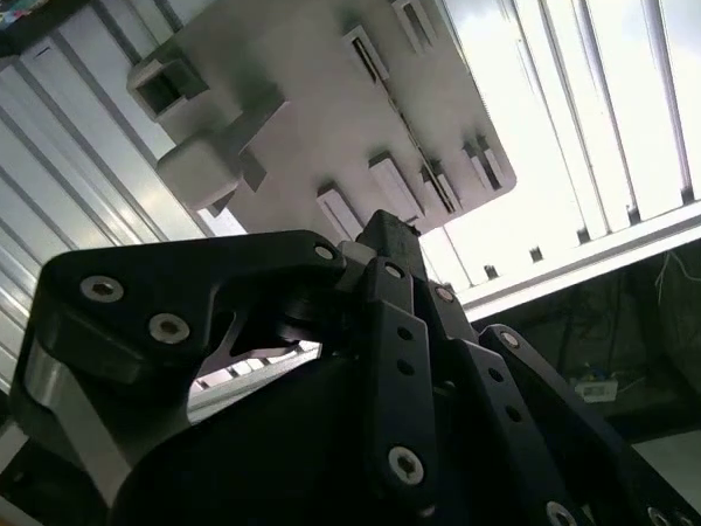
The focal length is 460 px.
1. Identify the one closer to the camera: the point at (311, 265) or the point at (476, 11).
The point at (311, 265).
2. i need the depth for the point at (370, 89)
Approximately 0.317 meters.
3. What's the distance between the point at (507, 30) and the point at (311, 265)?
Approximately 0.269 meters.
4. Looking at this photo, what's the depth of the point at (57, 244)?
Approximately 0.411 meters.
5. How far does the point at (507, 30) lie from the point of view of this shot?
Approximately 0.299 meters.
6. What's the camera depth reading for the point at (206, 29)?
Approximately 0.306 meters.
7. Depth reading at the point at (427, 23)?
Approximately 0.273 meters.
8. Length of the straight line joining the point at (427, 23) and the point at (57, 244)?
Approximately 0.357 meters.
